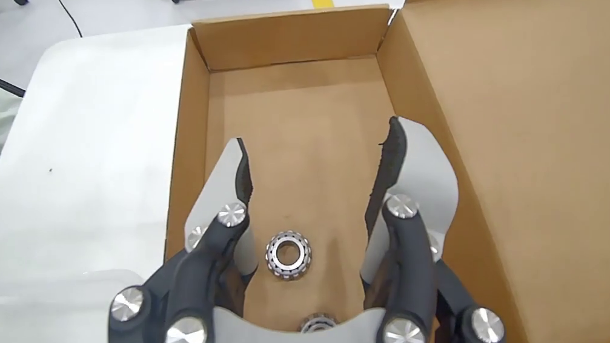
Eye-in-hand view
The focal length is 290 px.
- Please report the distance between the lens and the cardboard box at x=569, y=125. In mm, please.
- 198 millimetres
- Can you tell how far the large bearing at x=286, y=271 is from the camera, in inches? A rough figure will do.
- 9 inches
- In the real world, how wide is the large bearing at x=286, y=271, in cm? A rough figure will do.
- 4 centimetres
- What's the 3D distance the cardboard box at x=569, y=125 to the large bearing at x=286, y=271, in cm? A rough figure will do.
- 24 centimetres
